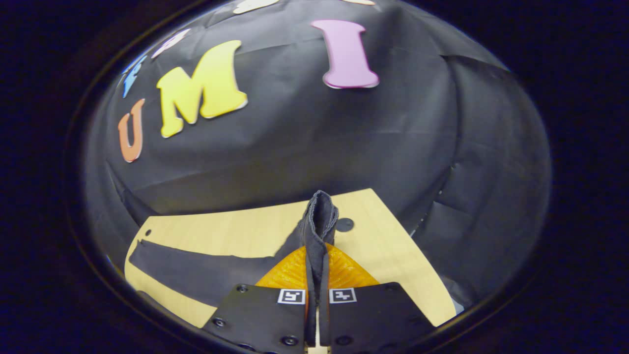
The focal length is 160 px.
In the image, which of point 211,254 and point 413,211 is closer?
point 211,254

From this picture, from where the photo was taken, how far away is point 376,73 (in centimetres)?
32.0

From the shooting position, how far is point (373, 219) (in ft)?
1.181

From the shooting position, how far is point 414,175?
1.578 ft

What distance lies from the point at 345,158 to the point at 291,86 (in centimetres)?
27.2

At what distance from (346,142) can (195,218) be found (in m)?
0.602

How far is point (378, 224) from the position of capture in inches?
13.27

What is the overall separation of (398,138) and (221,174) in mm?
560

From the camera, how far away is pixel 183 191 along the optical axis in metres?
0.436

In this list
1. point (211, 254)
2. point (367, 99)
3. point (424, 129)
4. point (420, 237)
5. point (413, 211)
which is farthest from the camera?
point (420, 237)

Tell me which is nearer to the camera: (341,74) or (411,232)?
(341,74)

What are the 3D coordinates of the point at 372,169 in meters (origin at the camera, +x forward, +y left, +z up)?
(0.485, -0.183, 0.041)

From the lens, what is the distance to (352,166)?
0.472m

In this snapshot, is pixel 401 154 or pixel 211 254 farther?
pixel 401 154

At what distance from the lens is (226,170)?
41.3 centimetres

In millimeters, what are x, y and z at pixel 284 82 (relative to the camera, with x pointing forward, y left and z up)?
(312, 76, 272)

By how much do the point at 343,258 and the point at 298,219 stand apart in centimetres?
30.8

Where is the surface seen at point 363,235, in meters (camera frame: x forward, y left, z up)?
(0.317, -0.106, -0.136)

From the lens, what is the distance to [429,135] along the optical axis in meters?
0.415

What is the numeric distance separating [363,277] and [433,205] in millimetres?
739

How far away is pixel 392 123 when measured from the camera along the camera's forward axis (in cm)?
40.8

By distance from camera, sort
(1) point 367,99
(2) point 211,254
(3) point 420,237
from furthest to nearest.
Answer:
1. (3) point 420,237
2. (1) point 367,99
3. (2) point 211,254

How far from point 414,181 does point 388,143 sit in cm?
19.0
